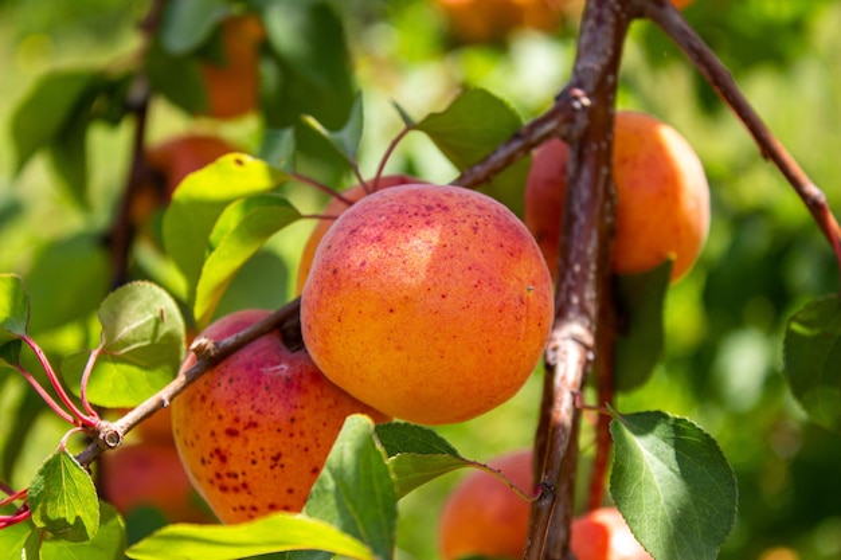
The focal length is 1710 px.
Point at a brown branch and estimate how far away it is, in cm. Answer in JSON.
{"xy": [190, 376], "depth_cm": 31.6}
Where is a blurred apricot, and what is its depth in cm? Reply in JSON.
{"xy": [235, 69], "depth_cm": 54.0}
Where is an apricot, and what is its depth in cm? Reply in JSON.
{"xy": [427, 302], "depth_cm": 29.7}
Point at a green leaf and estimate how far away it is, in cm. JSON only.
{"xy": [210, 207], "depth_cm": 36.5}
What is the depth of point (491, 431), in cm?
74.7
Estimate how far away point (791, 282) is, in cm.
58.4
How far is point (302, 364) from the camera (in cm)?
32.6
